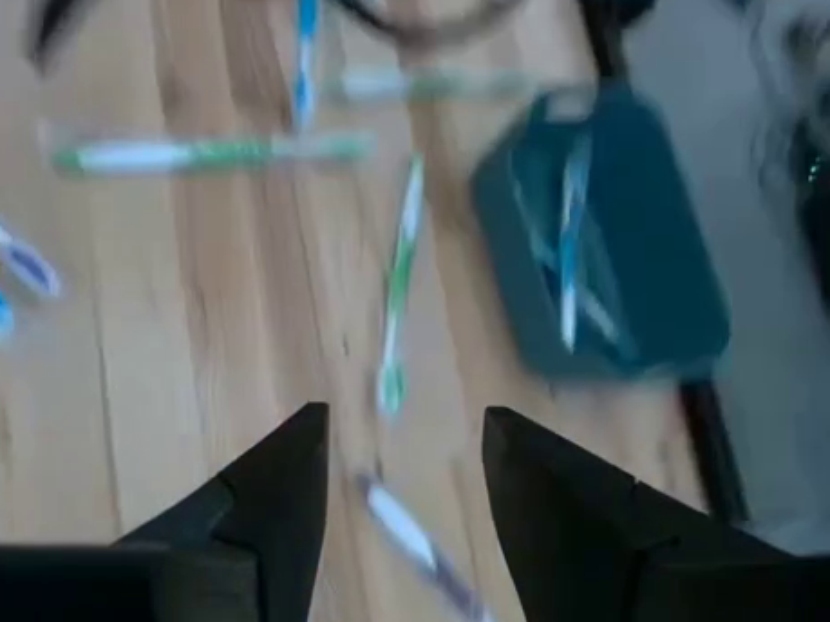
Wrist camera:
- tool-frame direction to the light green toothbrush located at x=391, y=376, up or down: down
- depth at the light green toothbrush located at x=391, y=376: 35.1 centimetres
